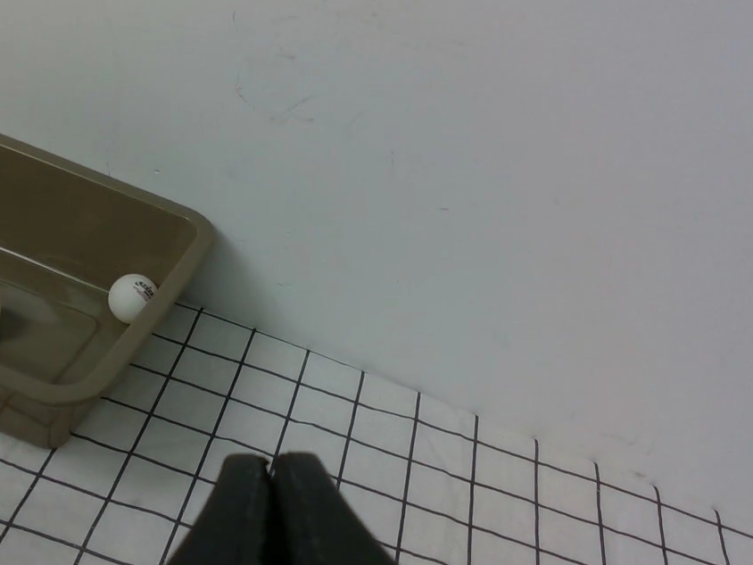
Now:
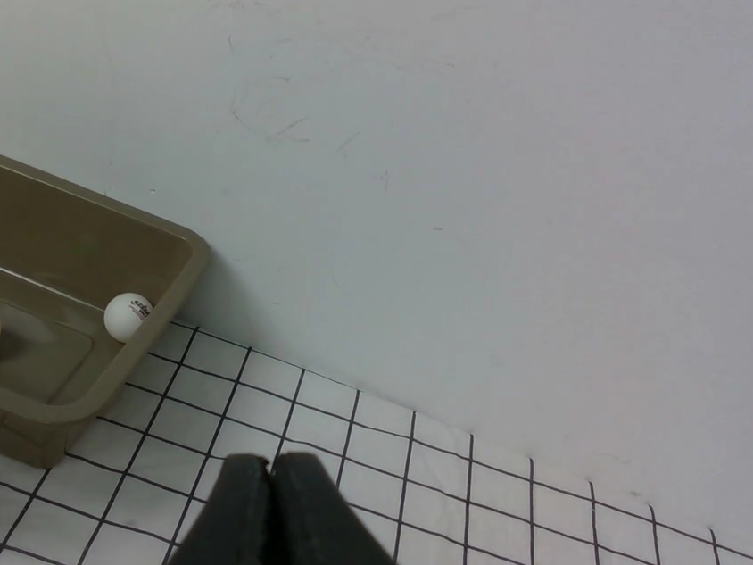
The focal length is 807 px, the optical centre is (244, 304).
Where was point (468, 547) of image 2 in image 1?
[473, 527]
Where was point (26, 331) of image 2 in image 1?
[29, 311]
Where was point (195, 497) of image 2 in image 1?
[201, 477]
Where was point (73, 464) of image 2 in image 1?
[79, 444]
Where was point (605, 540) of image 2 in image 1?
[610, 520]
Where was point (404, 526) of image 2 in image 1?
[409, 506]
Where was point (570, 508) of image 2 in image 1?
[575, 488]
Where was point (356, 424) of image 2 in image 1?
[361, 405]
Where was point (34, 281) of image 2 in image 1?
[38, 262]
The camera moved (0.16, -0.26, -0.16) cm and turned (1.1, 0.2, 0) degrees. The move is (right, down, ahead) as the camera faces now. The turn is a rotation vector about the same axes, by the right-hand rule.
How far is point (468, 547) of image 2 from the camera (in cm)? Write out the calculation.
In image 1: (473, 527)
Lens distortion: small
Without the rotation = (473, 527) rotated by (-1.1, -0.2, 0) degrees = (471, 544)
Parallax in x = 471 - 468 = 3 px, too small to triangulate
Estimated depth: about 57.0 cm
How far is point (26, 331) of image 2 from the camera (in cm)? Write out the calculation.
In image 1: (29, 311)
Lens distortion: small
Without the rotation = (29, 311) rotated by (-1.1, -0.2, 0) degrees = (26, 327)
Parallax in y = 327 - 331 = -4 px, too small to triangulate
Estimated depth: about 64.3 cm
